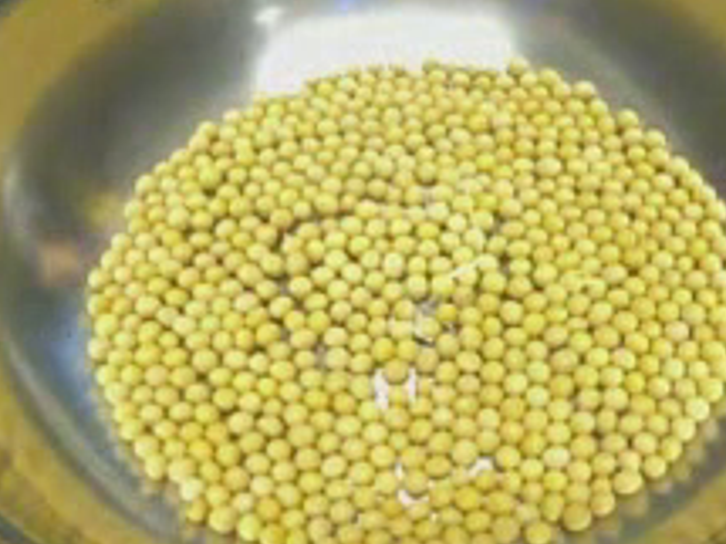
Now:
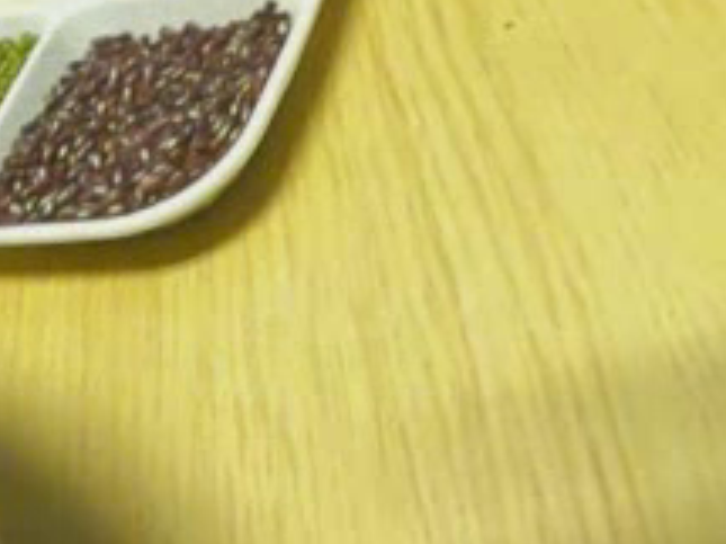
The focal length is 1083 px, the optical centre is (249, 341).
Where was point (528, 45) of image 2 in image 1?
out of view
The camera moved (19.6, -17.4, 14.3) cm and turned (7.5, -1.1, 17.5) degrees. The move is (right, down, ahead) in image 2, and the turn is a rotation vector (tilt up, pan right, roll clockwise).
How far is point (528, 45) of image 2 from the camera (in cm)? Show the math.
In image 1: out of view, so can't triangulate
Estimated depth ~ 25.2 cm
